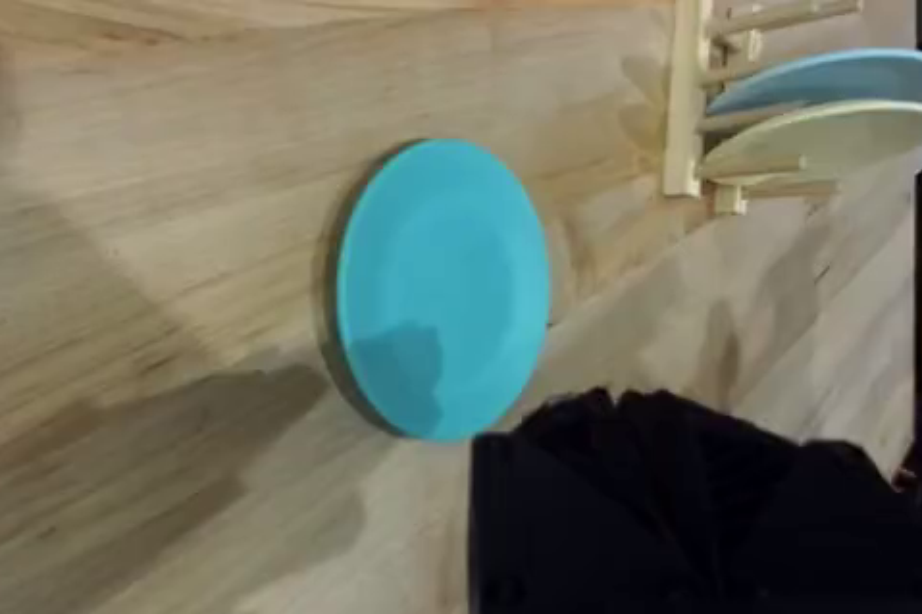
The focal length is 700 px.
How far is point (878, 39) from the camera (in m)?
0.68
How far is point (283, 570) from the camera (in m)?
0.23
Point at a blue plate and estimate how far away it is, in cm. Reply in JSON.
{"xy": [445, 266], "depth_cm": 27.0}
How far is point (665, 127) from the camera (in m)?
0.39
